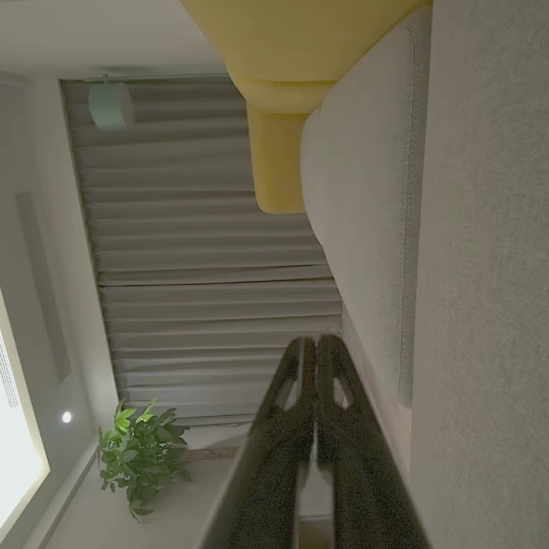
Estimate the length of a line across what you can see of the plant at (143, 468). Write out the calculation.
Real span: about 71.3 cm
Opposite edges: (139, 416), (148, 513)
Apparent span = sqrt((148 - 139)^2 + (513 - 416)^2) = 97 px
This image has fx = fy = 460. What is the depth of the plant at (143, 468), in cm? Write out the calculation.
Depth = focal length * real span / apparent span = 460 * 71.3 / 97 = 338.1 cm
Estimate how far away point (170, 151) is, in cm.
350.8
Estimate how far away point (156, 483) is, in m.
3.41
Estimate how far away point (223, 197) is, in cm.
363.9
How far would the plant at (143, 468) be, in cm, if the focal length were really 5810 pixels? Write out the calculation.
Depth = focal length * real span / apparent span = 5810 * 71.3 / 97 = 4270.6 cm
